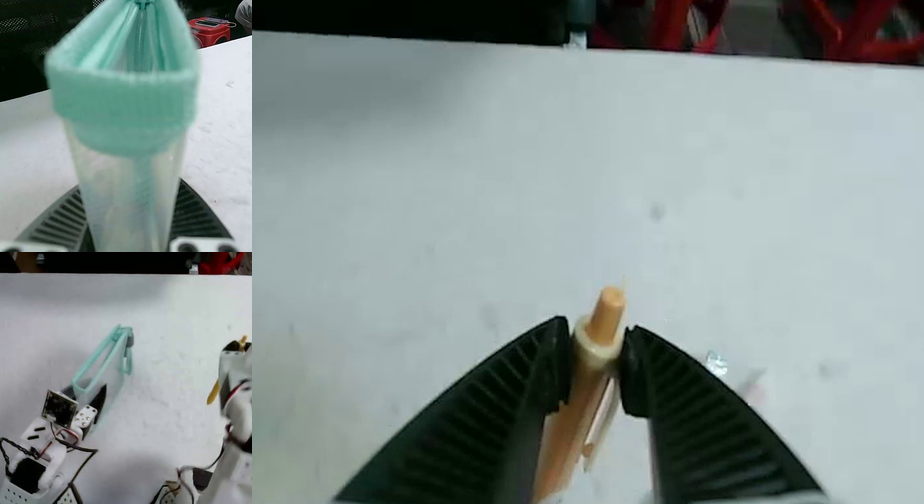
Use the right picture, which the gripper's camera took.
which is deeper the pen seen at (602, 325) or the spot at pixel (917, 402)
spot at pixel (917, 402)

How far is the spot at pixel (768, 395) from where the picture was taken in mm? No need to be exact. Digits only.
383

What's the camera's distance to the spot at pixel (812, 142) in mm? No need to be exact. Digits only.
509

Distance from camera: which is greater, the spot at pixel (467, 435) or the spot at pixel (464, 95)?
spot at pixel (464, 95)

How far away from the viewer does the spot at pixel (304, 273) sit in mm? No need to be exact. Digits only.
373

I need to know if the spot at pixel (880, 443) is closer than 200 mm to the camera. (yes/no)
no

